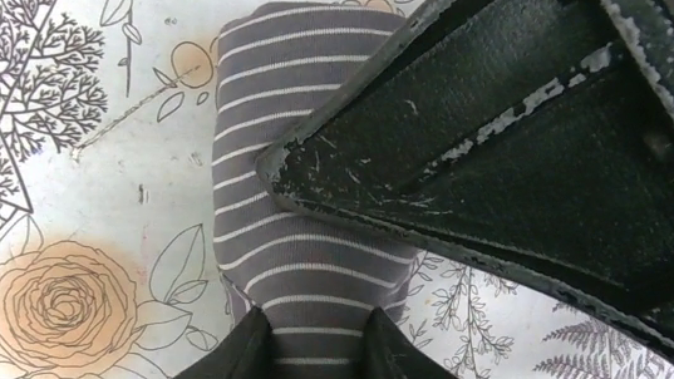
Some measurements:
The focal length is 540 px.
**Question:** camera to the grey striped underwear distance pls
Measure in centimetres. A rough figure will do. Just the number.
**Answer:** 12

